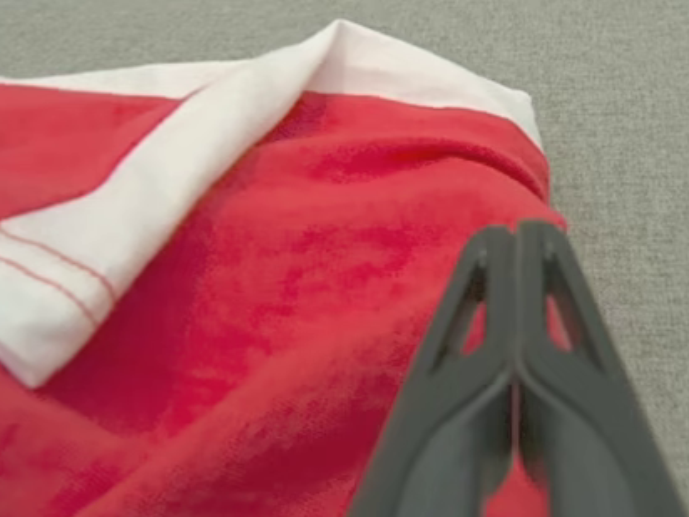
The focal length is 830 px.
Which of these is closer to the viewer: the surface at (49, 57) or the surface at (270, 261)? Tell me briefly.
The surface at (270, 261) is in front.
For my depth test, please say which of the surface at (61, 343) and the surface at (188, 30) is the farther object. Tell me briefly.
the surface at (188, 30)
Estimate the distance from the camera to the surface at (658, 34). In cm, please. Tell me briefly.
It's roughly 27.1cm from the lens.
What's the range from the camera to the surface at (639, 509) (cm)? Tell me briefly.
Close to 6.4cm.
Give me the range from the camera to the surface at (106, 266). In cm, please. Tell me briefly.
Approximately 13.8cm.
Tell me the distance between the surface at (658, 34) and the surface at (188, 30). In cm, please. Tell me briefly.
I get 17.6cm.
